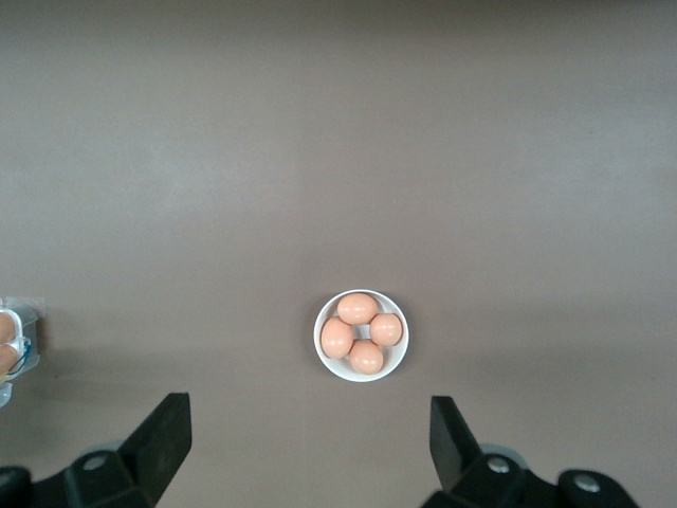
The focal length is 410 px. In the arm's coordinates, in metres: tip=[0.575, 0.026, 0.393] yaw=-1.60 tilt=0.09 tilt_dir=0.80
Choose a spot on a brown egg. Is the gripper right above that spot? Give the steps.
Brown egg: at (358, 307)
Spot straight below the gripper: (350, 283)
Gap right in the picture ≈ 0.011 m
Gap up in the picture ≈ -0.025 m
Picture right, in the arm's axes = (cos(yaw), sin(yaw)) = (cos(-1.60), sin(-1.60)) = (-0.029, -1.000)
Picture up, in the arm's axes = (-sin(yaw), cos(yaw)) = (1.000, -0.029)
Move = gap right × picture right + gap up × picture up = 0.011 × (-0.029, -1.000) + (-0.025) × (1.000, -0.029) = (-0.025, -0.010) m
New position = tip + move = (0.575, 0.026) + (-0.025, -0.010) = (0.550, 0.016) m
Length of the move = √((-0.025)² + (-0.010)²) = 0.027 m
Lined up (within 0.02 m)? 0.027 ≥ 0.02, so no
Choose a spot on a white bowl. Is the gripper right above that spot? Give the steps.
White bowl: at (340, 365)
Spot straight below the gripper: (350, 283)
Gap right in the picture ≈ -0.013 m
Gap up in the picture ≈ -0.102 m
Picture right, in the arm's axes = (cos(yaw), sin(yaw)) = (cos(-1.60), sin(-1.60)) = (-0.029, -1.000)
Picture up, in the arm's axes = (-sin(yaw), cos(yaw)) = (1.000, -0.029)
Move = gap right × picture right + gap up × picture up = -0.013 × (-0.029, -1.000) + (-0.102) × (1.000, -0.029) = (-0.102, 0.016) m
New position = tip + move = (0.575, 0.026) + (-0.102, 0.016) = (0.473, 0.042) m
Length of the move = √((-0.102)² + 0.016²) = 0.103 m
Lined up (within 0.02 m)? 0.103 ≥ 0.02, so no
